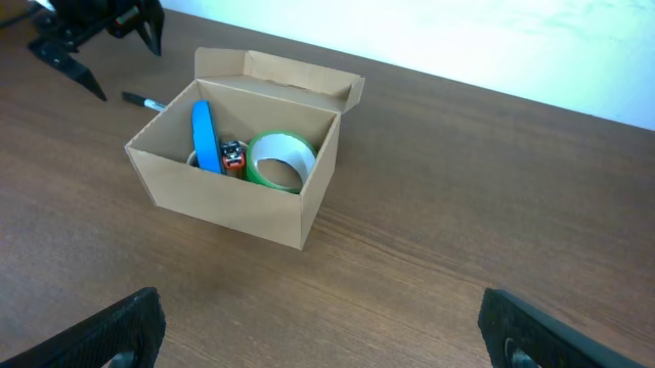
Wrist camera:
[request] Moving left or right — which one takes the gripper toward the tape roll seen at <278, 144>?
[reply] left
[request] For avoiding the box seen at <269, 92>, which lateral direction is correct for the gripper?
[reply] right
[request] If we drive the gripper forward 0.5 meters, do the fingertips go past the point where they'd be even with the box seen at <269, 92>? Write 1 for yes and 0 for no.
[reply] 1
